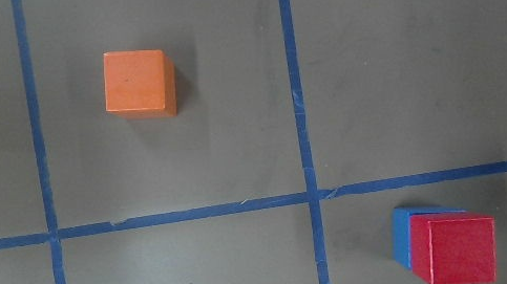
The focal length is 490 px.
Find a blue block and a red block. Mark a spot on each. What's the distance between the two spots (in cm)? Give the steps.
Blue block: pixel (402, 214), depth ~ 42.2 cm
Red block: pixel (451, 244), depth ~ 35.3 cm
Offset across the image ~ 2.7 cm
Depth offset = 42.2 - 35.3 = 6.9 cm
Distance = sqrt(offset across the image**2 + depth offset**2) = sqrt(2.7**2 + 6.9**2) = 7.4 cm
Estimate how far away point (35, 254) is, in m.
0.46
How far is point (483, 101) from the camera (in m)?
0.44
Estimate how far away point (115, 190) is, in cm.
45.5
